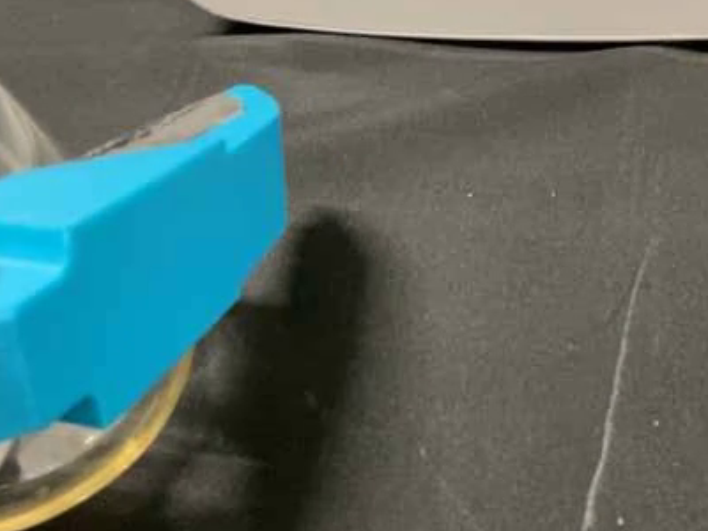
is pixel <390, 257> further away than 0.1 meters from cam yep
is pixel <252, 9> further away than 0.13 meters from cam yep
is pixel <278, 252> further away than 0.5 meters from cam nope
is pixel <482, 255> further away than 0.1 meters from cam yep
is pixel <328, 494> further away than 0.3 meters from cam nope
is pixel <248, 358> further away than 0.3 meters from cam nope
